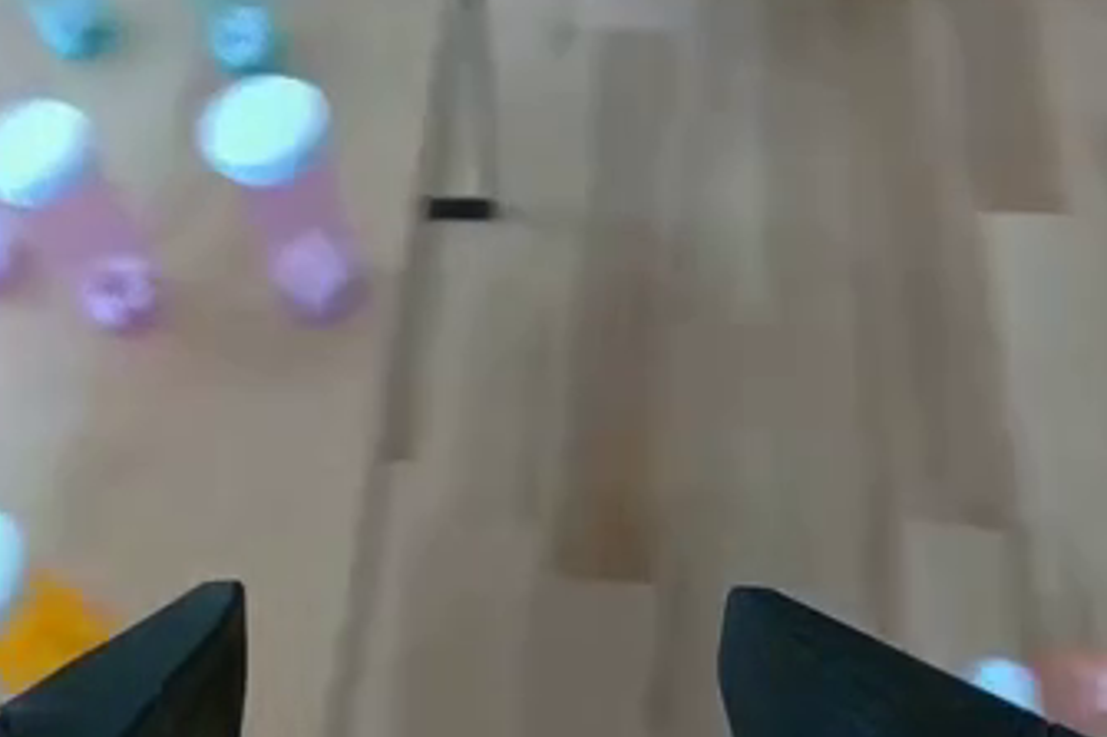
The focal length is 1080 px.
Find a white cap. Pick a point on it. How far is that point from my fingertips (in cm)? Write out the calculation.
Where the fingertips would meet: pixel (506, 639), depth ≈ 11.0 cm
White cap: pixel (262, 117), depth ≈ 24.8 cm
Forward = object depth - fingertip depth = 24.8 - 11.0 = 13.8 cm
Right of the fingertips ≈ -4.4 cm
Down from the fingertips ≈ -9.7 cm
Total distance = √(forward² + right² + down²) = √(13.8² + (-4.4)² + (-9.7)²) = 17.4 cm
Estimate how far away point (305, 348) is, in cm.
27.7
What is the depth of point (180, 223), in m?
0.30
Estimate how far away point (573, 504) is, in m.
0.41
